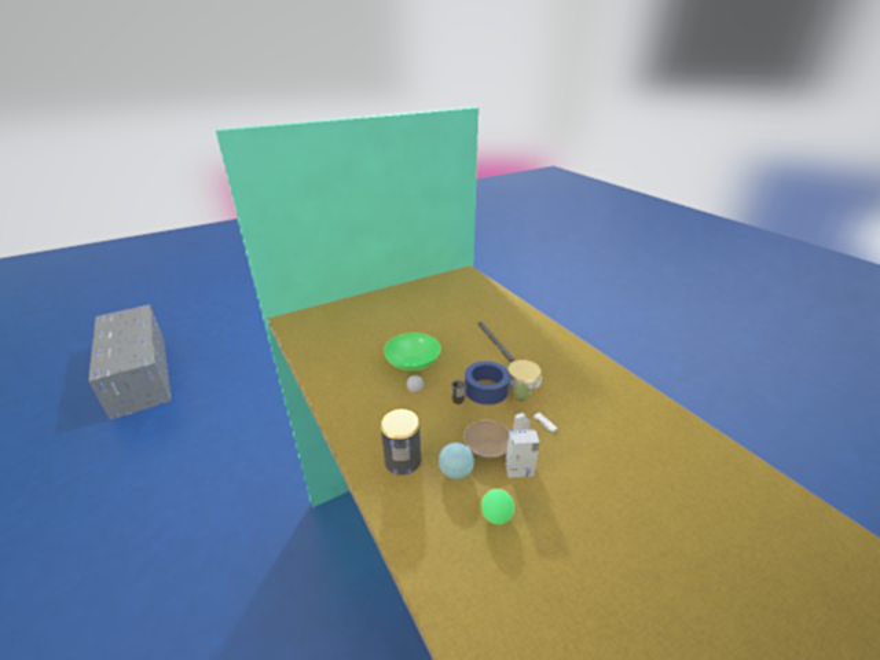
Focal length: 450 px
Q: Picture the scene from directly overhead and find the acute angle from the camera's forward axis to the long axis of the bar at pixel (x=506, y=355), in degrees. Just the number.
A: 21
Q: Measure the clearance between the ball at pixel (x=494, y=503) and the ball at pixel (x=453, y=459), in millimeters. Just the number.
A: 58
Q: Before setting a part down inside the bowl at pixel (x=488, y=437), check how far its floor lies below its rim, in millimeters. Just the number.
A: 26
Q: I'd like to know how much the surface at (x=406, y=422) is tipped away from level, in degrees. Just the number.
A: 0
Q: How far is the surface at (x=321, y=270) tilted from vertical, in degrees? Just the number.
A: 0
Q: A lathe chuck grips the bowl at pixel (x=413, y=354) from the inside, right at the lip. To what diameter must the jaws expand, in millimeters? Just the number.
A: 142
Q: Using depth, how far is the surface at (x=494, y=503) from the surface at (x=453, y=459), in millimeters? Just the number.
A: 112
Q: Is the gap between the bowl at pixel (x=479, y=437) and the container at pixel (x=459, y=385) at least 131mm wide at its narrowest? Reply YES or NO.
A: NO
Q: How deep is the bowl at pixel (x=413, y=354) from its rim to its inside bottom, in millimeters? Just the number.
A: 45
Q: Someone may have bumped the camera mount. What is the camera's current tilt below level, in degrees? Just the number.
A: 33
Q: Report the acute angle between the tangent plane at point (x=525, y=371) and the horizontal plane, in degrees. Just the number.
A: 1
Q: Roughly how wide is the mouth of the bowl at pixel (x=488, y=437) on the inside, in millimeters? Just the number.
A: 96
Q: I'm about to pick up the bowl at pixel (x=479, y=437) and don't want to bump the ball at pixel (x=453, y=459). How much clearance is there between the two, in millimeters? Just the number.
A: 9
